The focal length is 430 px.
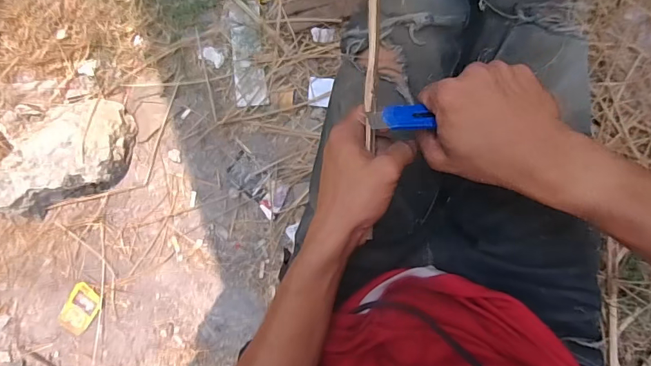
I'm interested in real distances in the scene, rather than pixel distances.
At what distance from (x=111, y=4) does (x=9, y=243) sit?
0.53m

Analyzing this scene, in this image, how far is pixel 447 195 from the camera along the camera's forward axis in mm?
530

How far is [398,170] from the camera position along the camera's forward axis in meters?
0.35

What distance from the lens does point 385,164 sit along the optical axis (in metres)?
0.35

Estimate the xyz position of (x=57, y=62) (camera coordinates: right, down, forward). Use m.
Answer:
(-0.546, -0.245, 0.900)

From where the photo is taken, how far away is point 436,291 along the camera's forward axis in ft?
1.35

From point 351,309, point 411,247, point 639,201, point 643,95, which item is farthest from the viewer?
point 643,95

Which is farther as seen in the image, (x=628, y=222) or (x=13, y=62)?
(x=13, y=62)

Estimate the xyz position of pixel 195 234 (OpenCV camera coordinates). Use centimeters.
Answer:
(-26.1, 10.5, 87.8)

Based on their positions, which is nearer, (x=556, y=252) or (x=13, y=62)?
(x=556, y=252)

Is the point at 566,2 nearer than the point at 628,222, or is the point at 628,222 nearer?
the point at 628,222

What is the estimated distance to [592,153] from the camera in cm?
30.4

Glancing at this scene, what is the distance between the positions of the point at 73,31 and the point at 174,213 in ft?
1.36

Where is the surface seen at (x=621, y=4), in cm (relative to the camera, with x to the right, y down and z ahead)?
(46.8, -28.1, 67.5)

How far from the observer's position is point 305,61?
80.9 cm

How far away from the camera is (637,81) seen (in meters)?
0.67

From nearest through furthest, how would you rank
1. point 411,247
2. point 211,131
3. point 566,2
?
point 411,247 → point 566,2 → point 211,131

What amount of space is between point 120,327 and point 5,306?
24.8 centimetres

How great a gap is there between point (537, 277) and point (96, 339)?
0.86 metres

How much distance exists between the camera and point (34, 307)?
2.977 ft

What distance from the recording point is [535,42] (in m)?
0.51

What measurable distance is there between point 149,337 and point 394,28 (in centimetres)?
77.5

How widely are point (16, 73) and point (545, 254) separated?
3.319 feet
